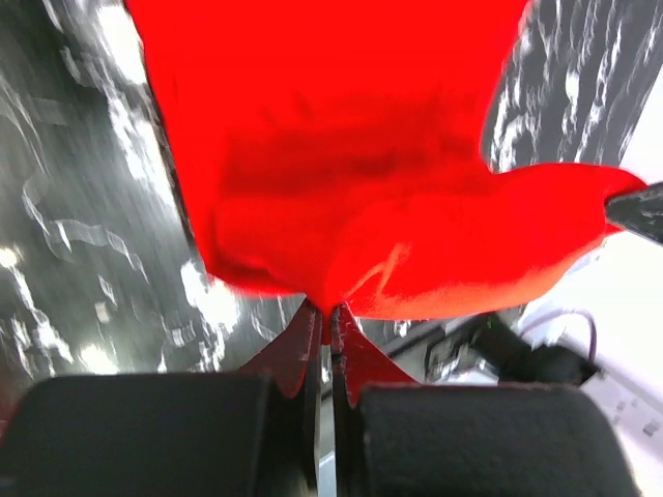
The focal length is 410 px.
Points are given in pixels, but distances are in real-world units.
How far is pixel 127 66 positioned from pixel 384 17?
5.69 inches

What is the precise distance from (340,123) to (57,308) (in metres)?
0.200

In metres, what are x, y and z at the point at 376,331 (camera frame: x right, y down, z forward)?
(0.047, 0.086, 0.435)

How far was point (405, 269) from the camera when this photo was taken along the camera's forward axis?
174 millimetres

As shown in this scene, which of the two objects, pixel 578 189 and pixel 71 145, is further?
pixel 578 189

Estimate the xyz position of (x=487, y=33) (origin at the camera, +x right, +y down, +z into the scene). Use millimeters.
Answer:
(110, -156, 285)

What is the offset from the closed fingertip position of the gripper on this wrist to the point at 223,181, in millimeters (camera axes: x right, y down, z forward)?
(-62, -61, 87)

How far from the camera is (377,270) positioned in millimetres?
161

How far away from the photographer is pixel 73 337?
0.800 ft

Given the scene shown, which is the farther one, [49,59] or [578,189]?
[578,189]

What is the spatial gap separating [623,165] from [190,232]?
0.590 metres

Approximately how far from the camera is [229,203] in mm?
239

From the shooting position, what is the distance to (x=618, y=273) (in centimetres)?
69.0

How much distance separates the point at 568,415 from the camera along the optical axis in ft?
0.105

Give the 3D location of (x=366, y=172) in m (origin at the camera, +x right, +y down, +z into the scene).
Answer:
(0.023, -0.054, 0.275)

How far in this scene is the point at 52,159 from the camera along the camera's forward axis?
0.189 m

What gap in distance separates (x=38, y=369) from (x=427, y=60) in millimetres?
315

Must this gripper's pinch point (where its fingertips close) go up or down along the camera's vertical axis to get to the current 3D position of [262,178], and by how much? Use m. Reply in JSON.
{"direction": "up", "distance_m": 0.064}

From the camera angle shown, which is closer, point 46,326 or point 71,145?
point 71,145

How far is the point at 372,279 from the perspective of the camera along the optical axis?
158 mm

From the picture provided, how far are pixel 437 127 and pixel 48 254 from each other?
264mm

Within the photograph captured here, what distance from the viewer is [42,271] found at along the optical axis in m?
0.214

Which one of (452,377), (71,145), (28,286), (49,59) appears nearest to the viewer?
(49,59)

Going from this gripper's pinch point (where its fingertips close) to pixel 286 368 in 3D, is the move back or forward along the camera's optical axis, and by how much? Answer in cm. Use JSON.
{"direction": "back", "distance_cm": 6.9}

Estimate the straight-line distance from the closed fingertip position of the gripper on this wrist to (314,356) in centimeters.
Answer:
6.0

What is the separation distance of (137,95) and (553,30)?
1.079ft

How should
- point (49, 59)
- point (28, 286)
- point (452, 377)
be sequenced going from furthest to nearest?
point (452, 377) → point (28, 286) → point (49, 59)
